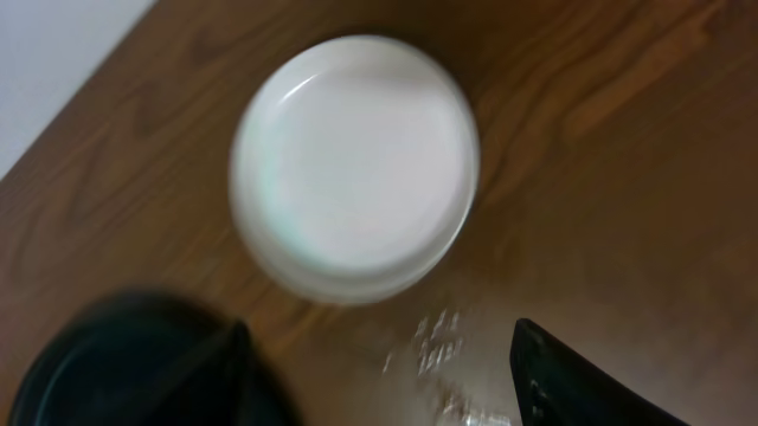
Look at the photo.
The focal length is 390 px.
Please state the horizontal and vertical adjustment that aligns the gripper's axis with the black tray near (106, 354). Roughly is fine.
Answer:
Left: 264 millimeters, then down: 209 millimeters.
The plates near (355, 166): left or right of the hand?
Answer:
Left.
